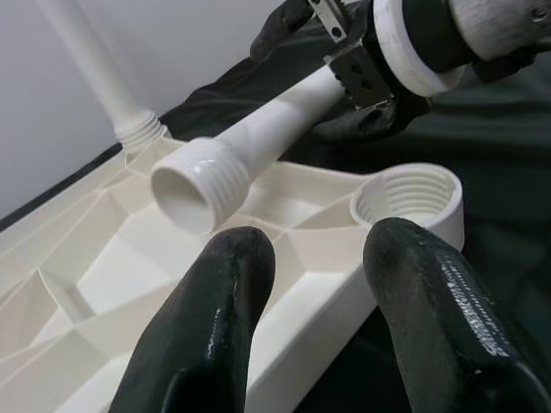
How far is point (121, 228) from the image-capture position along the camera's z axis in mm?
385

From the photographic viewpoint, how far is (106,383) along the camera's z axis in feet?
0.77

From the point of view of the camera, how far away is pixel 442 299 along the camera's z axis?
0.06m

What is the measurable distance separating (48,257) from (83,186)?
112mm

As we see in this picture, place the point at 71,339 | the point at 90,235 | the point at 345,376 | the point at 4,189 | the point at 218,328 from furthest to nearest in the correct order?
the point at 4,189, the point at 90,235, the point at 71,339, the point at 345,376, the point at 218,328

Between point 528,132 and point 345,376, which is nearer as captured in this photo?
point 345,376

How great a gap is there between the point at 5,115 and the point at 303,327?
581 mm

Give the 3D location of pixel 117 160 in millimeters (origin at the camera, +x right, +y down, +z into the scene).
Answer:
(-177, -52, 452)

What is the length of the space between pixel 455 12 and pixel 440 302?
15.0 centimetres

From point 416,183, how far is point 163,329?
191 millimetres

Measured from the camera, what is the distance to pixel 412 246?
7.8 centimetres

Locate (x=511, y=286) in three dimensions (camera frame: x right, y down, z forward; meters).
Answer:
(0.114, 0.039, 0.190)

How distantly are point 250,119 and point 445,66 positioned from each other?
13.0 centimetres

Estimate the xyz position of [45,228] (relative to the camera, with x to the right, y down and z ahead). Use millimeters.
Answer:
(-219, 21, 384)

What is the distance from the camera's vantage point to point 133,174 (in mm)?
423

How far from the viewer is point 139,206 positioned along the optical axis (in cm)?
40.1

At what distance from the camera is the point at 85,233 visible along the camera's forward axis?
371mm

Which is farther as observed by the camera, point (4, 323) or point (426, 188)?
point (4, 323)

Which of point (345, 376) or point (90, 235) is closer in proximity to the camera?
point (345, 376)

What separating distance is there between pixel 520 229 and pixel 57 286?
328mm

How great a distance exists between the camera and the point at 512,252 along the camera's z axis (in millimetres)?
204

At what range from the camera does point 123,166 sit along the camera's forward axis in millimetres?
440

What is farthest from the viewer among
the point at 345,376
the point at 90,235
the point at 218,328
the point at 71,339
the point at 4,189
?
the point at 4,189
